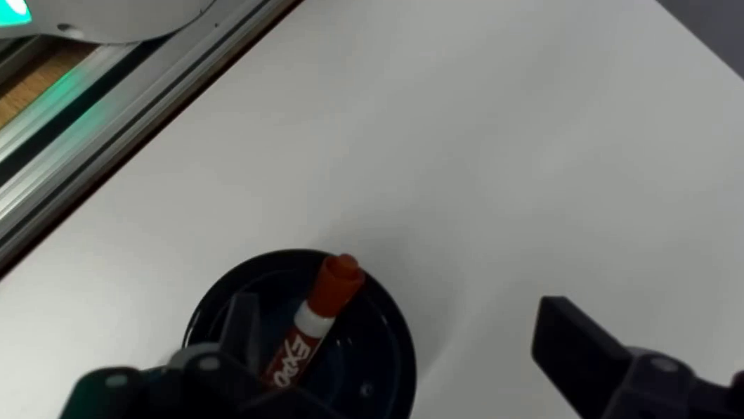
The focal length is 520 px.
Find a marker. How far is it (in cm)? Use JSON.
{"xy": [338, 283], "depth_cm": 21.1}
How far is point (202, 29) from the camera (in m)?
0.298
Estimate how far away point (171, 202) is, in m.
0.312
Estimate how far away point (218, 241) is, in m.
0.314
